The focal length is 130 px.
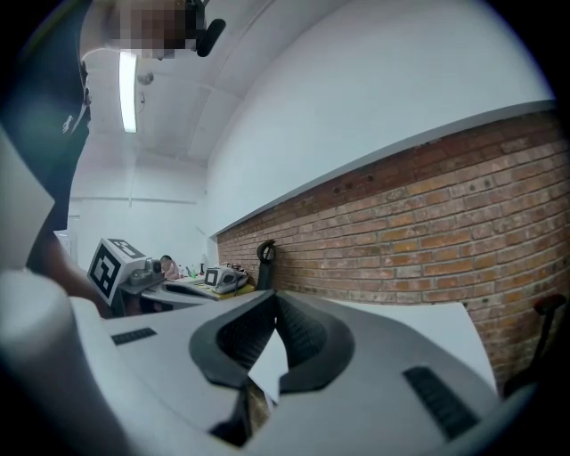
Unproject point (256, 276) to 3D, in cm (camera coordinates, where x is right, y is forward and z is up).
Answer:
(-27.2, 129.4, -50.1)

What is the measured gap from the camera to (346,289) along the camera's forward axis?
2.148 feet

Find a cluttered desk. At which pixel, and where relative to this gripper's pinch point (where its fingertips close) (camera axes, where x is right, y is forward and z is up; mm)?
(209, 280), offset (-658, 968, -426)

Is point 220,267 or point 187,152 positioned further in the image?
point 187,152

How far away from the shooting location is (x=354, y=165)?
1.802 ft

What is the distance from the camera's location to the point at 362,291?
0.588 meters

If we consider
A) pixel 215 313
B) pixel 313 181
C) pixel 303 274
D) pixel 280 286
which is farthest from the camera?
pixel 280 286

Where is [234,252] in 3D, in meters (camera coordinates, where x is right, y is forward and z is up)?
(-0.649, 1.701, -0.340)

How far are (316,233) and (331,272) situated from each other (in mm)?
244

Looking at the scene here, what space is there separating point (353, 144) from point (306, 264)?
0.727 metres

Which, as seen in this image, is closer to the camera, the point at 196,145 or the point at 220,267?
the point at 220,267

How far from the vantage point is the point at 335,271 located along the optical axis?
0.710m

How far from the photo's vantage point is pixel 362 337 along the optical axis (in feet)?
0.152

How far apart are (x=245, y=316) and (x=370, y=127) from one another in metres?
0.719

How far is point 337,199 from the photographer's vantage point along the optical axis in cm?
71.3

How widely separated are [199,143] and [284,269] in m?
2.568

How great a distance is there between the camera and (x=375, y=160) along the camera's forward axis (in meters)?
0.516

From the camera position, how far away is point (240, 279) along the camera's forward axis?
1.178m
